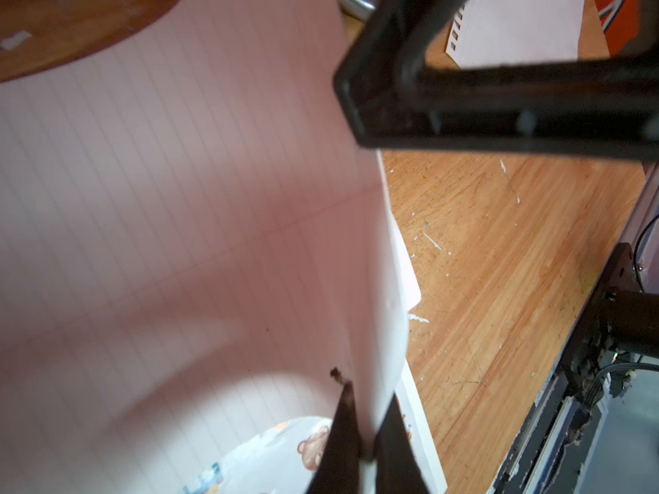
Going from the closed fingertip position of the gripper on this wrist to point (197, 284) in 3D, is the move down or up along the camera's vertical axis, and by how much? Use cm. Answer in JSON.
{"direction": "up", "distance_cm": 3.4}

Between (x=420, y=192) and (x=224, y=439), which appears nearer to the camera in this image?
(x=224, y=439)

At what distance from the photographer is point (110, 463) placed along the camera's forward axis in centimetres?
11.3

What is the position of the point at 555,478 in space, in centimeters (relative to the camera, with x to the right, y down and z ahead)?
(21.6, 20.7, 24.8)

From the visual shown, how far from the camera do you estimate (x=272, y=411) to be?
5.37 inches

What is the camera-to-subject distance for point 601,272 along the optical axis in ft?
0.989

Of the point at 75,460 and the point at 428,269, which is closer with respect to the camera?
the point at 75,460

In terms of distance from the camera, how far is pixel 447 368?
19.4 cm

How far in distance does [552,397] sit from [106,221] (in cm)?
36.5

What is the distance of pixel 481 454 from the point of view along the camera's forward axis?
0.207m

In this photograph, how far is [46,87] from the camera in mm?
109

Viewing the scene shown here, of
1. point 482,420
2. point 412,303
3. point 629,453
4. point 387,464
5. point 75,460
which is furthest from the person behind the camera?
point 629,453

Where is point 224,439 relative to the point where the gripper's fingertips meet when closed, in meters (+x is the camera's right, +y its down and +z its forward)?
(-0.055, 0.031, 0.032)

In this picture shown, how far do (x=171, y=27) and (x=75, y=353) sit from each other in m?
0.126

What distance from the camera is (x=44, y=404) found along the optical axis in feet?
0.348

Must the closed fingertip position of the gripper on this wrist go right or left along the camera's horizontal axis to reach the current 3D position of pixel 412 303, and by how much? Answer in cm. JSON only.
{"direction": "right", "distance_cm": 4.7}

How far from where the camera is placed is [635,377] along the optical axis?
0.331 metres

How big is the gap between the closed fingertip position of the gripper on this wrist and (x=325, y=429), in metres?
0.070

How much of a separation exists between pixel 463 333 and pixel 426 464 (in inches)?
3.36

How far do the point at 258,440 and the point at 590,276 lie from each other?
368 mm

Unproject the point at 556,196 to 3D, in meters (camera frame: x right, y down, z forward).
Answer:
(0.235, -0.050, 0.264)

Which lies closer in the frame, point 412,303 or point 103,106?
point 103,106

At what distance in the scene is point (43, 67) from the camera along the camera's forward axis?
11.0cm

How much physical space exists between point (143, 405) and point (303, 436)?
0.241 feet

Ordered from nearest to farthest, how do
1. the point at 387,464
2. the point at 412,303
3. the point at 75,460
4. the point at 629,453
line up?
the point at 387,464 < the point at 75,460 < the point at 412,303 < the point at 629,453

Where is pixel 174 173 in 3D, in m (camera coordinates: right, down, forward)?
(-0.062, -0.028, 0.119)

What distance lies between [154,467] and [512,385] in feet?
0.826
